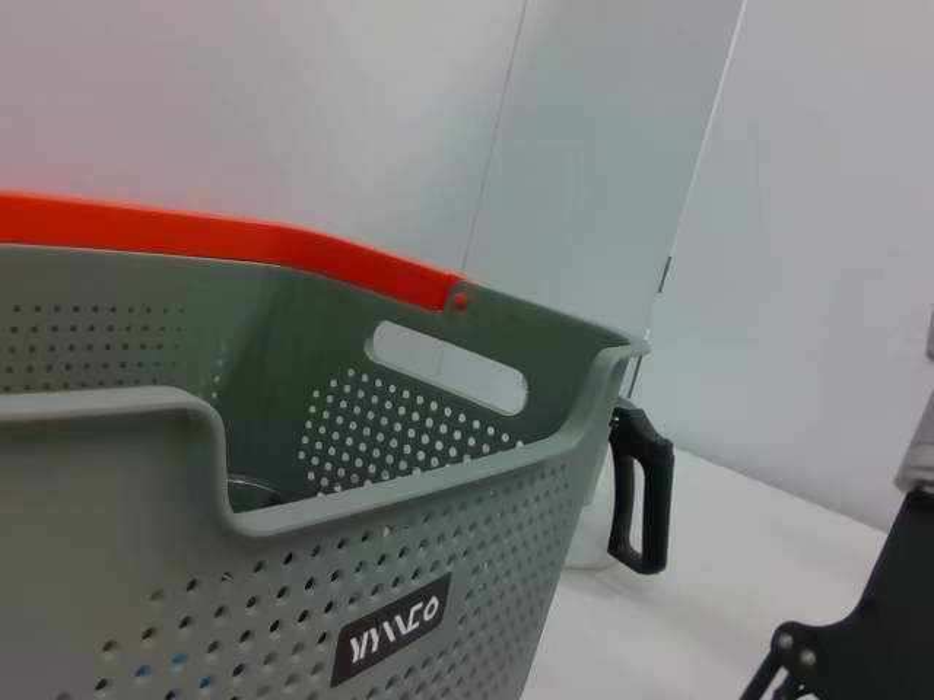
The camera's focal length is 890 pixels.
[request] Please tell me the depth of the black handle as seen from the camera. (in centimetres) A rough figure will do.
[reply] I'd estimate 59 cm.
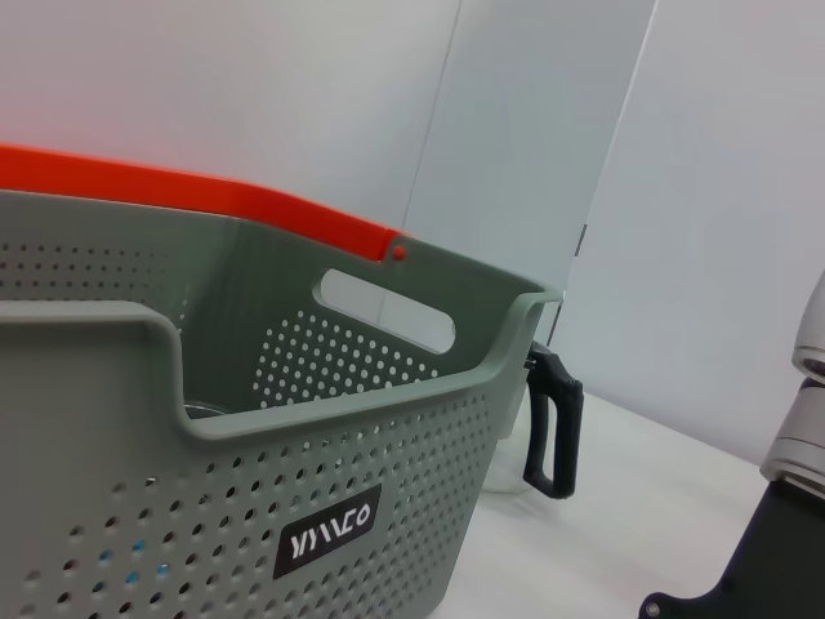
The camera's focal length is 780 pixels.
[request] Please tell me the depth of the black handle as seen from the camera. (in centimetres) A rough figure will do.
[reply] I'd estimate 60 cm.
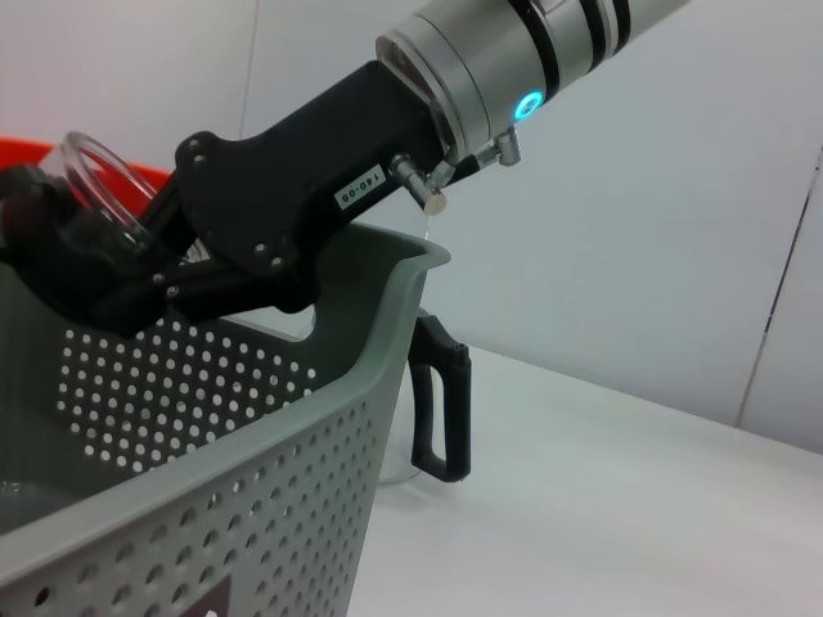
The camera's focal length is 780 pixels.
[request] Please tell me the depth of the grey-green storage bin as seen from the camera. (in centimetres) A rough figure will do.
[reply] I'd estimate 21 cm.
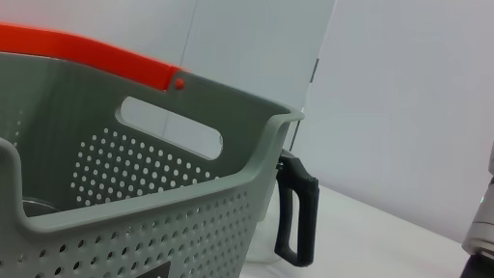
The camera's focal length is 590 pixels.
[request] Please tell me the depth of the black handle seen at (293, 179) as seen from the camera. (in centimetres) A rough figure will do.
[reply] I'd estimate 59 cm.
